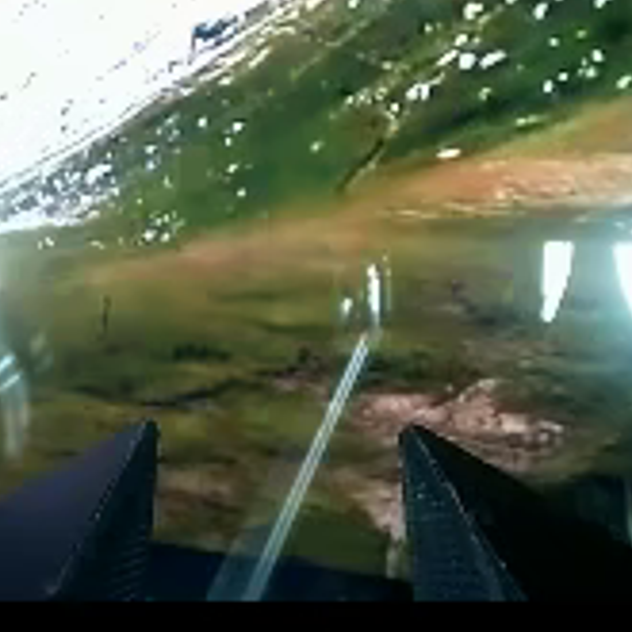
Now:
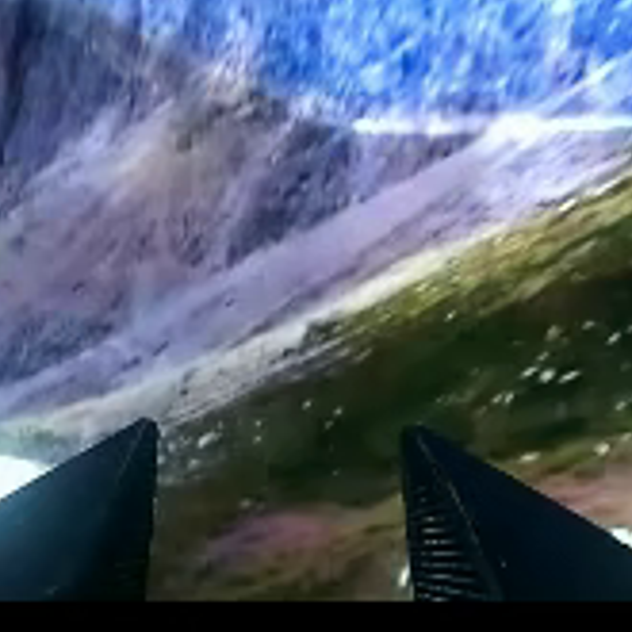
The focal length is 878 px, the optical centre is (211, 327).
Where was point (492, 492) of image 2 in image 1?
on the gripper
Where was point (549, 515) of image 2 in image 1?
on the gripper
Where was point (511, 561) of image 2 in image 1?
on the gripper
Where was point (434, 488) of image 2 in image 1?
on the gripper
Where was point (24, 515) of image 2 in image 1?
on the gripper
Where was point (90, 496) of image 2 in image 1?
on the gripper
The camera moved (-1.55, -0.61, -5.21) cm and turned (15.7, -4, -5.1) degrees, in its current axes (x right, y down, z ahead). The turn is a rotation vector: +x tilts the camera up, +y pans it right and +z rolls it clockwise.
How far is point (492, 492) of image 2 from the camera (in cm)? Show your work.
Match in image 1: it moves with the camera, so can't triangulate
Depth: about 13.7 cm
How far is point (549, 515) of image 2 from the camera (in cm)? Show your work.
Match in image 1: it moves with the camera, so can't triangulate
Depth: about 12.8 cm
